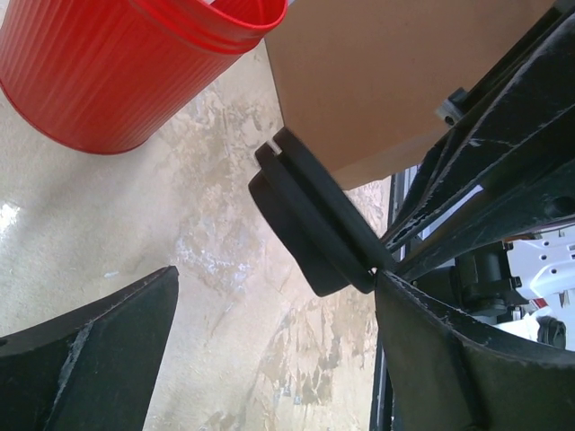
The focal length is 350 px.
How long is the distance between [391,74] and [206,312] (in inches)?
10.69

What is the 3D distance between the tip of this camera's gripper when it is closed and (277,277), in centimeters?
19.9

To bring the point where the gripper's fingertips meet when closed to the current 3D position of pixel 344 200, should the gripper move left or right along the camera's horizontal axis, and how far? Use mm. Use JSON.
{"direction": "right", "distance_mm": 28}

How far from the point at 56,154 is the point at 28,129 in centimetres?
2.1

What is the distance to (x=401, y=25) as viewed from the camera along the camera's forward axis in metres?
0.323

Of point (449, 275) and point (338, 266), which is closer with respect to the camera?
point (338, 266)

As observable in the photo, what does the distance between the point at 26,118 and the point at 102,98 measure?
0.066 meters

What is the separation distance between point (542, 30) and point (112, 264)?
10.27 inches

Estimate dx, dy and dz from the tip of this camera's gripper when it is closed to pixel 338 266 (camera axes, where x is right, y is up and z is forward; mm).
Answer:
(27, 5, -3)

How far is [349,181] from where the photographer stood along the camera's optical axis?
1.415ft

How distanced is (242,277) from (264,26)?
208mm

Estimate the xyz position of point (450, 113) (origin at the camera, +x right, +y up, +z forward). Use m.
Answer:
(0.084, 0.056, 0.185)

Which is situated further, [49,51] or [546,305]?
[546,305]

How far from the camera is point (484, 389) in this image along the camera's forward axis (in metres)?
0.063

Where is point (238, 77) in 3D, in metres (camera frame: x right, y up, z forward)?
(-0.060, 0.154, 0.382)

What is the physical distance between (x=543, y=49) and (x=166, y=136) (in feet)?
0.859

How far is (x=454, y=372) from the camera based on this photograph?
75mm

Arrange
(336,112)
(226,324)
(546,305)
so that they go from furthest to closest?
(546,305) > (336,112) > (226,324)

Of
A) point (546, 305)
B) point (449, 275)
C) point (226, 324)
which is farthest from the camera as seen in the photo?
point (546, 305)

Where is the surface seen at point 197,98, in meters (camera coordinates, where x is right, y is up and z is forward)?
(-0.091, 0.113, 0.328)

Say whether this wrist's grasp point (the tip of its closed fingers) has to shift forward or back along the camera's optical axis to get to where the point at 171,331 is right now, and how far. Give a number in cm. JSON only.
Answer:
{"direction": "forward", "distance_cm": 10.4}

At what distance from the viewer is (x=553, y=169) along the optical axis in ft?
0.401

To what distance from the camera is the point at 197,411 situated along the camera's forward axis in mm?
250

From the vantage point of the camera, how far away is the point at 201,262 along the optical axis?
286mm

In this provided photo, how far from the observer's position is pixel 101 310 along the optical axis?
95mm

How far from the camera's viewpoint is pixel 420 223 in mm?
153

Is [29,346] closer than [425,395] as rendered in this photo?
Yes
